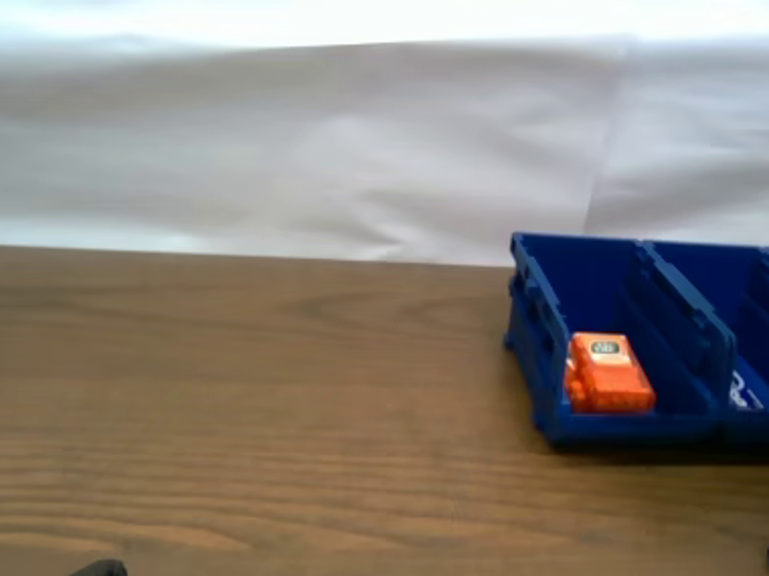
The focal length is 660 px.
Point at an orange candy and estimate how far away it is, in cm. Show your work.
Location: (610, 374)
Edges: (577, 372), (642, 372)
Apparent size = 642 − 577 = 65 px
Real size ≈ 4.0 cm
Distance from the camera = focal length × real size ÷ apparent size = 660 × 4.0 ÷ 65 = 40.6 cm
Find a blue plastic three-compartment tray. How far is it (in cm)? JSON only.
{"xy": [759, 374], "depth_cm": 48.5}
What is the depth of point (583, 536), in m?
0.342
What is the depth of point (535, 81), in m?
0.538
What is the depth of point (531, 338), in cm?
43.9
